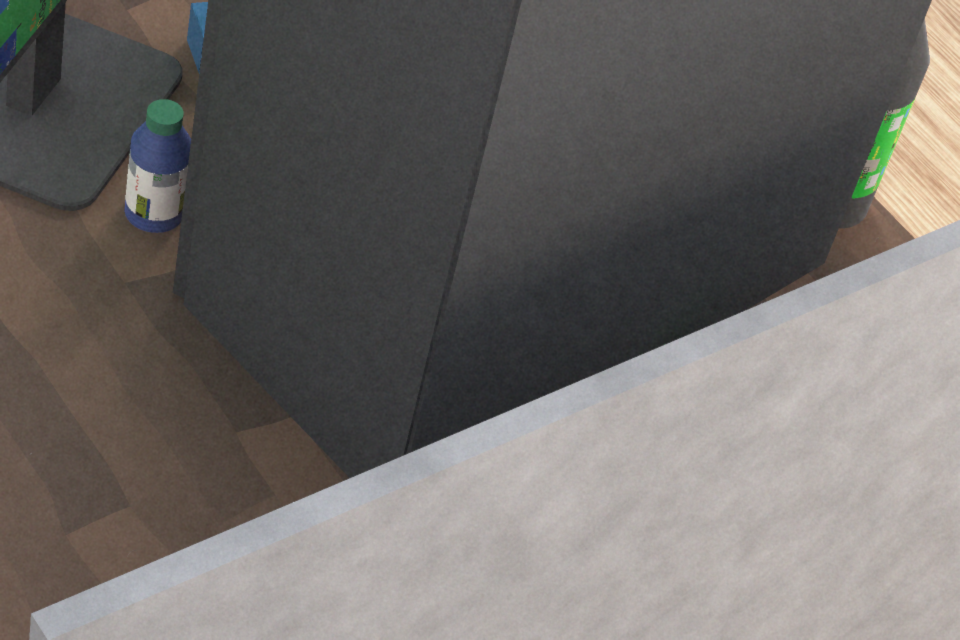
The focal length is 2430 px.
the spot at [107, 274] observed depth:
2.04 m
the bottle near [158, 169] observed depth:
2.02 m
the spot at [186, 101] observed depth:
2.19 m
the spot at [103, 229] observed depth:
2.07 m
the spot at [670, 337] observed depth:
2.06 m
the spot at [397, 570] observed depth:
1.52 m
